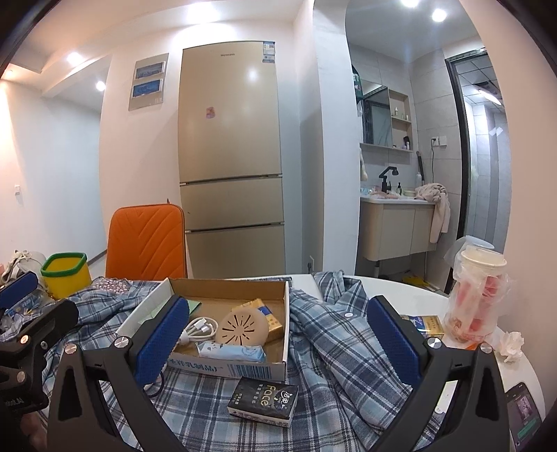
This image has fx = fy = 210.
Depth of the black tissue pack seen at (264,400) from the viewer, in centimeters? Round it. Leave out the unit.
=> 17
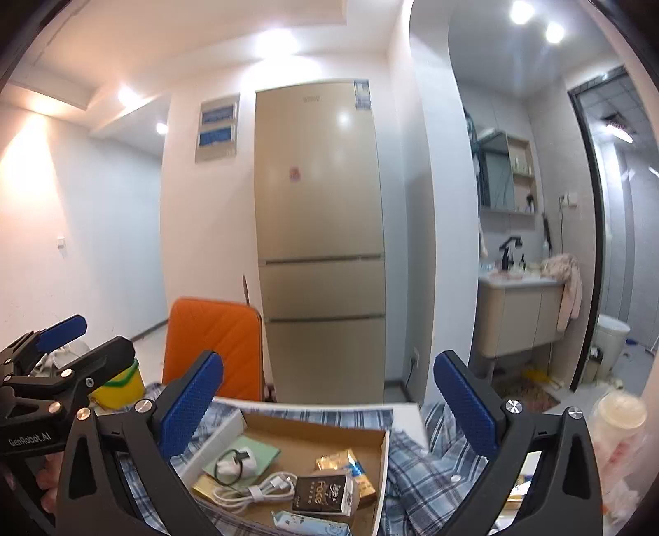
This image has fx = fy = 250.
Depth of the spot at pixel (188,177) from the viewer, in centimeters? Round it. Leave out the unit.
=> 145
